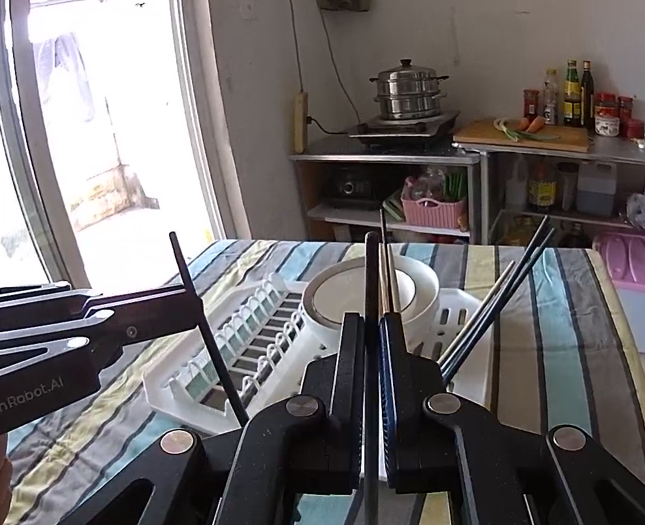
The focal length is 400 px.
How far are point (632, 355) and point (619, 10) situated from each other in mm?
1409

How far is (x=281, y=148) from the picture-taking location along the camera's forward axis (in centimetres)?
149.0

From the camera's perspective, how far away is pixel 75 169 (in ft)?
9.57

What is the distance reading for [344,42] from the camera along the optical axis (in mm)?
1656

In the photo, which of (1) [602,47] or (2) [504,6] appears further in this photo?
(2) [504,6]

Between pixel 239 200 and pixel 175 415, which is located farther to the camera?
pixel 239 200

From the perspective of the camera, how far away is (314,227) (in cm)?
173.8

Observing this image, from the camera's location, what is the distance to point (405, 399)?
8.3cm

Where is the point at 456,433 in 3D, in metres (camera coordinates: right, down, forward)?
(0.025, 0.034, 0.070)

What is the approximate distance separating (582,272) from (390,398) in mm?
566

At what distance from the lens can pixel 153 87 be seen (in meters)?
2.62

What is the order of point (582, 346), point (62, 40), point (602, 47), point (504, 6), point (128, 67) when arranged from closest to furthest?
point (582, 346)
point (602, 47)
point (504, 6)
point (62, 40)
point (128, 67)

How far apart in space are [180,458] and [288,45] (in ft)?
5.21

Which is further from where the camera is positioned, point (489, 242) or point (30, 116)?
point (489, 242)

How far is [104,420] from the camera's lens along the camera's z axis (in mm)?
417

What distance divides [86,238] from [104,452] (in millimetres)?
3492

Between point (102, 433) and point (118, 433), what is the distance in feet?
0.08

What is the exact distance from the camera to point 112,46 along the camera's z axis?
2469 millimetres

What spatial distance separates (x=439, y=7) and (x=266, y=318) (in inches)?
58.71

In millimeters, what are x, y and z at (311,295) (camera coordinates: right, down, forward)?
(-13, 38, 463)

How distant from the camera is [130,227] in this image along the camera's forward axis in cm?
332.1

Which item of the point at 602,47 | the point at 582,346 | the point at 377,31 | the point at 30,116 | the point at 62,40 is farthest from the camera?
the point at 62,40

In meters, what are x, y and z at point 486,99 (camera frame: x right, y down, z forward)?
(0.664, -0.662, 1.447)
